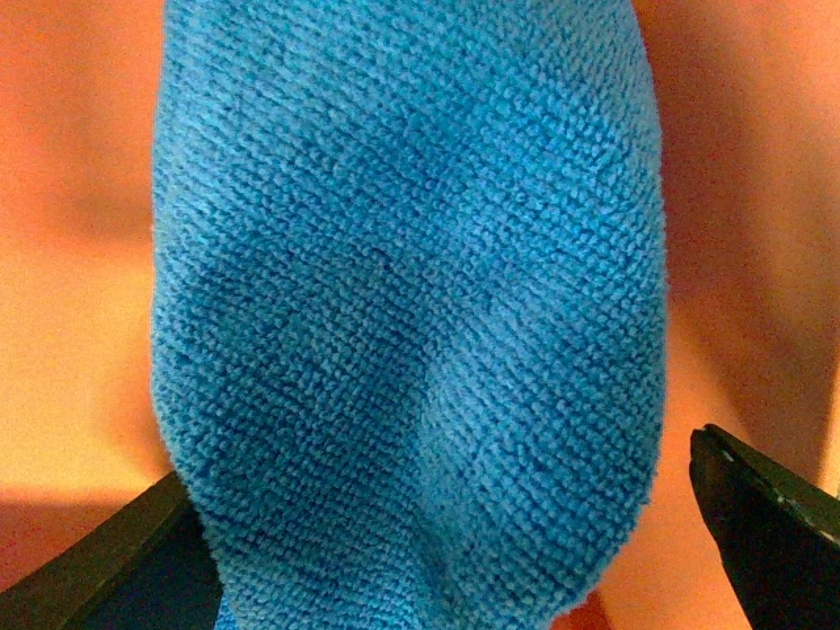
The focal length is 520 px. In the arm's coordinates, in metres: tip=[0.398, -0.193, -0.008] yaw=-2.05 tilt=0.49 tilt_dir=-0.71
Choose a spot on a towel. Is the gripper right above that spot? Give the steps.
Towel: at (407, 315)
Where the gripper would land: (461, 438)
Error right in the image ≈ -0.012 m
Error up in the image ≈ 0.024 m
Image right, in the arm's axes = (cos(yaw), sin(yaw)) = (cos(-2.05), sin(-2.05)) = (-0.461, -0.887)
Image up, in the arm's axes = (-sin(yaw), cos(yaw)) = (0.887, -0.461)
Move = error right * image right + error up * image up = -0.012 * (-0.461, -0.887) + 0.024 * (0.887, -0.461) = (0.027, 0.000) m
New position = tip + move = (0.398, -0.193) + (0.027, 0.000) = (0.425, -0.193) m
Length of the move = sqrt(0.027^2 + 0.000^2) = 0.027 m
Lined up (within 0.02 m)? 0.027 >= 0.02, so no
